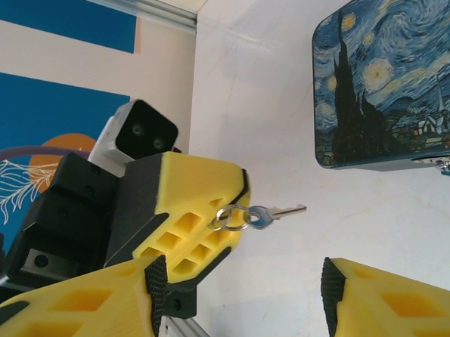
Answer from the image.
the key @ 265,214 L-R distance from jaws: 0.010m to the right
fingers-to-starry-night painted box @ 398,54 vertical offset, tool frame: 0.051m up
L/R offset from the gripper to the starry-night painted box: 0.100m to the right
